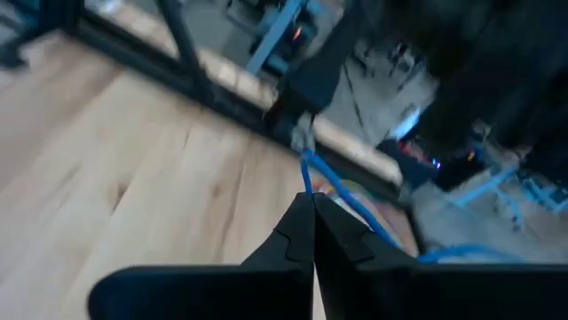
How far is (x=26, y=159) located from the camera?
275 millimetres

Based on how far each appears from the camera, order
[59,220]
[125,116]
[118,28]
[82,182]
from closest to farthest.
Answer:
1. [59,220]
2. [82,182]
3. [125,116]
4. [118,28]

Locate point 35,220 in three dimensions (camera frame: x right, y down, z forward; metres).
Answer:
(-0.218, 0.055, 0.249)

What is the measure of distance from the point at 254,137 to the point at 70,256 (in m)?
0.32

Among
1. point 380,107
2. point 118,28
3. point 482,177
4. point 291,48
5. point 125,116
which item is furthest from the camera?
point 380,107

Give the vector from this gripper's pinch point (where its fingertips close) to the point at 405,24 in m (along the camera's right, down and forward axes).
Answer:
(0.071, -0.108, 0.080)

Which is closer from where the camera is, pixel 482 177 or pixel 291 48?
pixel 291 48

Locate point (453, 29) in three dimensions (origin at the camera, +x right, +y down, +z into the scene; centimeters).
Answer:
(9.8, -7.4, 16.3)

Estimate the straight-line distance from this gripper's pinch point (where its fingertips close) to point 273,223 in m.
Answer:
0.31

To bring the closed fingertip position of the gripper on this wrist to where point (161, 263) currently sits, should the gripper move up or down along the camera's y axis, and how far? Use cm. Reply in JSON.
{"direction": "down", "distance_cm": 8.8}

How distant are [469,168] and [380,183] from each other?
289.6 centimetres

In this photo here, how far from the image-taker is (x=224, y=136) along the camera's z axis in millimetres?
462

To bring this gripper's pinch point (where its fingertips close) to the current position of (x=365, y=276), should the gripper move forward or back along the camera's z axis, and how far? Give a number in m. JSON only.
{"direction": "back", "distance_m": 0.056}

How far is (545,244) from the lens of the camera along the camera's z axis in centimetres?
413.2

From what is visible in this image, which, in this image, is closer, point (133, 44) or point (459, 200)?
point (133, 44)

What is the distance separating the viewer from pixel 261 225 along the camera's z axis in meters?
0.39

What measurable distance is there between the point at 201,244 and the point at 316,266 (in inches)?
10.46

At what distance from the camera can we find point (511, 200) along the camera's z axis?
3.98 metres

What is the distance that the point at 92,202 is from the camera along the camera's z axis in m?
0.29

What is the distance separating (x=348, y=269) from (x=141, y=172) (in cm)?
33.1

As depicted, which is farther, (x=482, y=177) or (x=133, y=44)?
(x=482, y=177)

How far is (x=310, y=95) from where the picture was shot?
448 millimetres

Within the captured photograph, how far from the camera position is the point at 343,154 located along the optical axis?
0.62 meters

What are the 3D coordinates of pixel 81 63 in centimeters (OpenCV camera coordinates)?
(-27.4, -12.8, 38.4)

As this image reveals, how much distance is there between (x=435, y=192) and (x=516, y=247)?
1.46 metres

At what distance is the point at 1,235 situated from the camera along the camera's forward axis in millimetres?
231

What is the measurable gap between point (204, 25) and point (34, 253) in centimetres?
244.7
